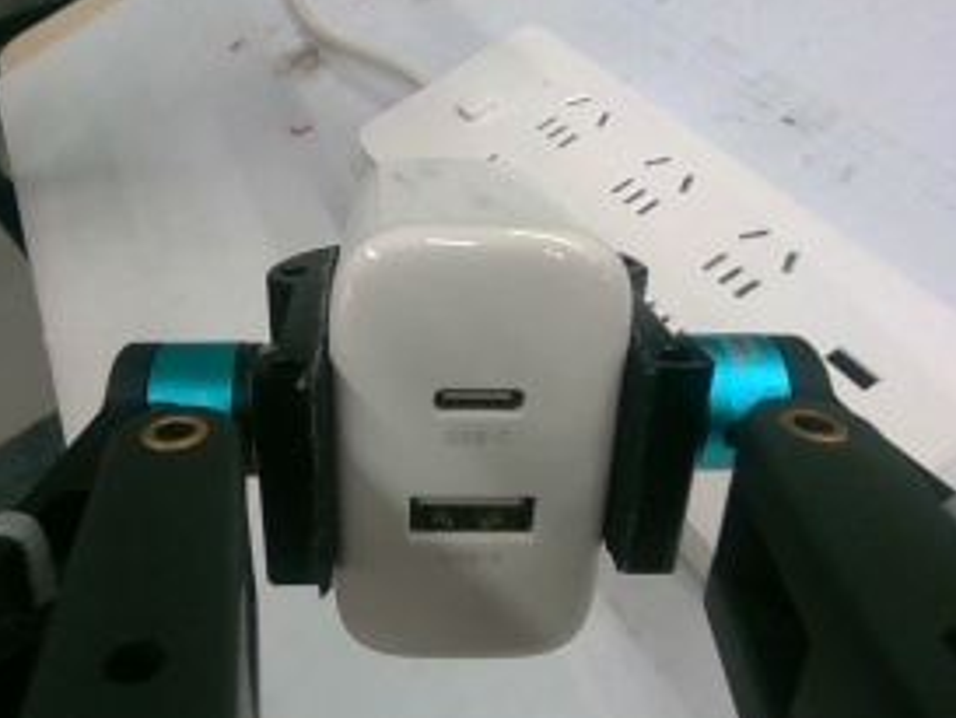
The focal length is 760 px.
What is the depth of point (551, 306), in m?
0.086
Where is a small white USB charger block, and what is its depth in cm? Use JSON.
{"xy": [478, 320], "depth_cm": 8.7}
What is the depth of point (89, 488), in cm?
8.0
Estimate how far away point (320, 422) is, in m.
0.088
